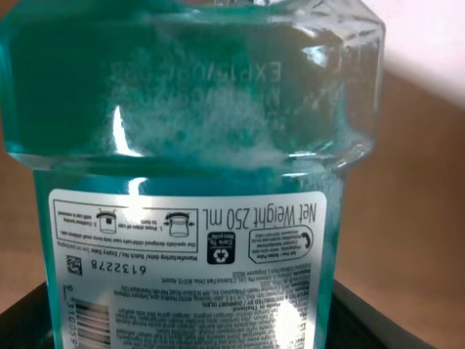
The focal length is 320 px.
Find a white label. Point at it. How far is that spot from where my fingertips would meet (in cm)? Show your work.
Where the fingertips would meet: pixel (188, 286), depth ≈ 9.5 cm
White label: pixel (189, 271), depth ≈ 5.8 cm
Forward = object depth − fingertip depth = 5.8 − 9.5 = -3.7 cm
Right of the fingertips ≈ 0.0 cm
Down from the fingertips ≈ -1.6 cm
Distance = √(forward² + right² + down²) = √((-3.7)² + 0.0² + (-1.6)²) = 4.0 cm
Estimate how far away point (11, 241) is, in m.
0.37
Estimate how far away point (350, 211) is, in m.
0.55
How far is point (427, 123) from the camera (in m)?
0.61
